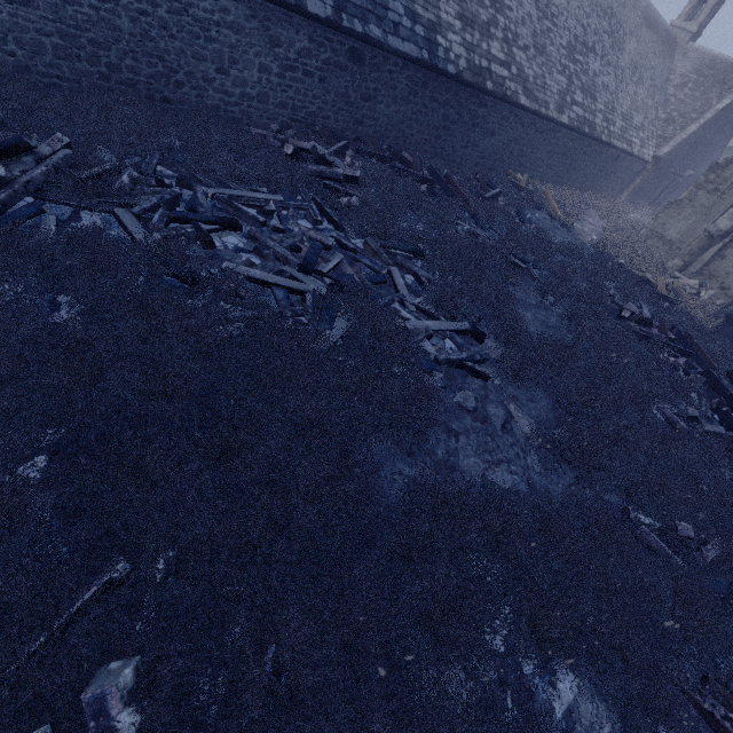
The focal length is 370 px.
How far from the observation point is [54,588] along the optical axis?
2.47 metres

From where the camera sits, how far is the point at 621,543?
4.34m

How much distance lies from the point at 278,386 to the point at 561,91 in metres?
19.1

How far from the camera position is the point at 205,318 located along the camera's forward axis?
4402 millimetres

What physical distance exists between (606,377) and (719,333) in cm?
833

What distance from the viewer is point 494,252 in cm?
951

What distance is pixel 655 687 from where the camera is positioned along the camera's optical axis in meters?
3.34

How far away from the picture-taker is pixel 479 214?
11508 mm

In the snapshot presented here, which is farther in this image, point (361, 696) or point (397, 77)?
point (397, 77)

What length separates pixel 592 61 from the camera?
57.3ft

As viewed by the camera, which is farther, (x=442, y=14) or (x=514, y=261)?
(x=442, y=14)

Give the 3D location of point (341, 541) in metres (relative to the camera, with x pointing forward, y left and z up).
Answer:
(3.44, 0.23, -1.64)

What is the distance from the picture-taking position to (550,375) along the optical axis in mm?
6793

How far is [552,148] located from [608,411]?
1586 centimetres

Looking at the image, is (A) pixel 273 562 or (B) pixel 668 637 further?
(B) pixel 668 637

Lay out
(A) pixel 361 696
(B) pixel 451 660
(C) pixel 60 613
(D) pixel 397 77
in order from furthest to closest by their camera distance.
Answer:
(D) pixel 397 77 > (B) pixel 451 660 > (A) pixel 361 696 > (C) pixel 60 613

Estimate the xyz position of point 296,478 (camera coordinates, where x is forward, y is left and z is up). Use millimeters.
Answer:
(3486, 670, -1062)

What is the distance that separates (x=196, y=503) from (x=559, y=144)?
20903mm

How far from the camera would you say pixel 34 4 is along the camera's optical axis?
6.31 meters

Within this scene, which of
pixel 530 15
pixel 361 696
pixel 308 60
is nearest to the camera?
pixel 361 696

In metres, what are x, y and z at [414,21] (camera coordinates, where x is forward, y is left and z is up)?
(10.22, -1.33, 9.63)

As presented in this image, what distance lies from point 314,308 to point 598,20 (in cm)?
2359

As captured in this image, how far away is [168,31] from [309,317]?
7.16 metres
